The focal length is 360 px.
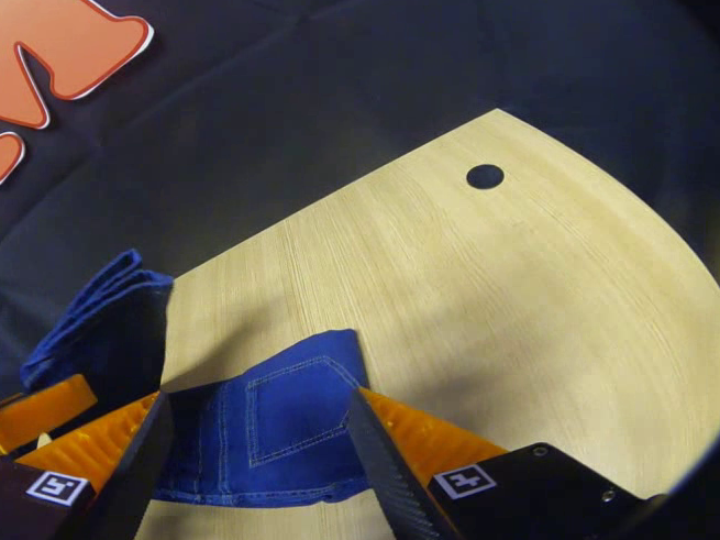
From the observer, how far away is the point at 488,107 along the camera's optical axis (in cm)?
51.4

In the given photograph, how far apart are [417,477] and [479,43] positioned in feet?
1.853

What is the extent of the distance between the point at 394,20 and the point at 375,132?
0.196 m

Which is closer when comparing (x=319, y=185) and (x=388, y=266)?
(x=388, y=266)

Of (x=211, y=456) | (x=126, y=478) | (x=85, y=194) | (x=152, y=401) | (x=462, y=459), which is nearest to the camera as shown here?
(x=126, y=478)

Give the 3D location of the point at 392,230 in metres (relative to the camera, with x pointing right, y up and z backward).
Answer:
(0.045, 0.058, -0.470)

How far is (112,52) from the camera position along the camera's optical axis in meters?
0.251

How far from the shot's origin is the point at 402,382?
324 millimetres

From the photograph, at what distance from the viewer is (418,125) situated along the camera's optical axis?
51.3cm

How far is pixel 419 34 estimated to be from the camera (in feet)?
1.213

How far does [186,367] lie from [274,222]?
0.990 ft

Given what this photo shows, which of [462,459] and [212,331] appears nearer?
[462,459]

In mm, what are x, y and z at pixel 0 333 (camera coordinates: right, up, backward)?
(-830, -203, -501)

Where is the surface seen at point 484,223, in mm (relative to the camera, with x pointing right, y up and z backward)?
(157, 60, -417)

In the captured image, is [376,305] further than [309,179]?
No

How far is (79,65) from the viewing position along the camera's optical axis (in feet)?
0.794

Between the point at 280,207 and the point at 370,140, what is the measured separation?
18.8cm

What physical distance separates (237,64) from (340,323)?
1.202 feet

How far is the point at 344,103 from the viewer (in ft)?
1.415

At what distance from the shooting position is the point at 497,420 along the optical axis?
0.264 m

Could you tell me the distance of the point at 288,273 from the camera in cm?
49.3

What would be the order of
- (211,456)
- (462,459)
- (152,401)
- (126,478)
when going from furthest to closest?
(211,456), (152,401), (462,459), (126,478)

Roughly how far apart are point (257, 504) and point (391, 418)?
0.245 metres
